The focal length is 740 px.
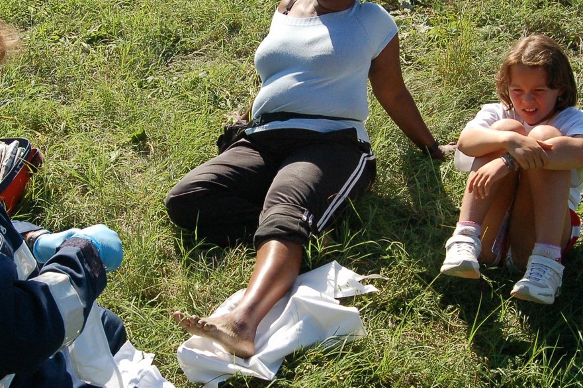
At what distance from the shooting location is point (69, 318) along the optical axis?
1993mm

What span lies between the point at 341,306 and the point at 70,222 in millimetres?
1505

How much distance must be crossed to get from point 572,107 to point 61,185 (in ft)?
8.18

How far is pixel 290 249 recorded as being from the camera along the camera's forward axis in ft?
10.2

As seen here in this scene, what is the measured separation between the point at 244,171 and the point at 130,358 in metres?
1.13

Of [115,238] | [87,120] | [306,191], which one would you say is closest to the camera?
[115,238]

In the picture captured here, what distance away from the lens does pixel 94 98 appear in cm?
445

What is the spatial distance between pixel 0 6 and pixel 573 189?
4.25 m

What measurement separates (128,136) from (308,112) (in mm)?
1152

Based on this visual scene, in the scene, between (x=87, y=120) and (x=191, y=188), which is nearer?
(x=191, y=188)

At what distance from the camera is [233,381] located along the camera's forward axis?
277cm

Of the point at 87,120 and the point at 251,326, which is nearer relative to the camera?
the point at 251,326

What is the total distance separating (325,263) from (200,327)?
0.79 m

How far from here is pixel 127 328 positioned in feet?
9.94

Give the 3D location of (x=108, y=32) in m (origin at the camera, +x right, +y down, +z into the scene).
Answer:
(-1.29, -1.14, 5.13)

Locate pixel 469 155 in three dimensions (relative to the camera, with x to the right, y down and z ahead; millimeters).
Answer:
(750, -162, 3158)

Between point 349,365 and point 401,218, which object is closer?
point 349,365

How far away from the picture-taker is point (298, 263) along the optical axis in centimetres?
314

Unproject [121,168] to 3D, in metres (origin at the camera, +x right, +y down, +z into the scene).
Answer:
(-0.93, -0.14, 3.97)

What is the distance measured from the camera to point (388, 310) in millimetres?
3077

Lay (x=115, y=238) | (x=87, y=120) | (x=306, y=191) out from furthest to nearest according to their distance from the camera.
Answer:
(x=87, y=120)
(x=306, y=191)
(x=115, y=238)

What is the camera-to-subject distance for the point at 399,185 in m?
3.80

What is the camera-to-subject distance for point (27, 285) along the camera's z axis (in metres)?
1.91
